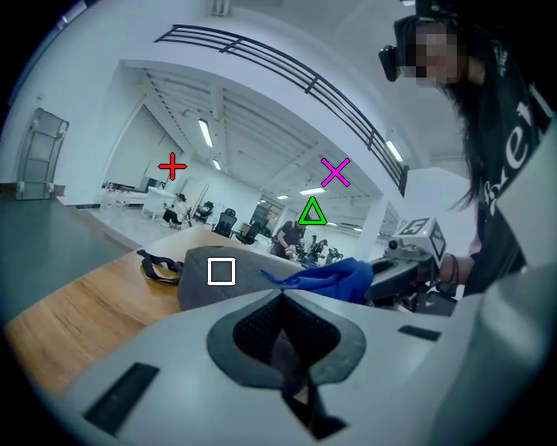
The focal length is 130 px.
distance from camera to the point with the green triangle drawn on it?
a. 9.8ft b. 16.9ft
b.
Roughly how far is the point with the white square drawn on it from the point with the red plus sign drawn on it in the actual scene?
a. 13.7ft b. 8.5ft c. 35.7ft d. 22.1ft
d.
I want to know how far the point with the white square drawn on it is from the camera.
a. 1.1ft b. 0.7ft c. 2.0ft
b.
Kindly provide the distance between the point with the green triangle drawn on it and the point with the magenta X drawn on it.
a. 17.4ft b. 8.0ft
b.
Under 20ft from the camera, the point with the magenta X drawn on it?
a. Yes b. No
a.
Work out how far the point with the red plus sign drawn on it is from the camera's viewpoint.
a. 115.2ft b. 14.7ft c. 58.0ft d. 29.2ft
b.
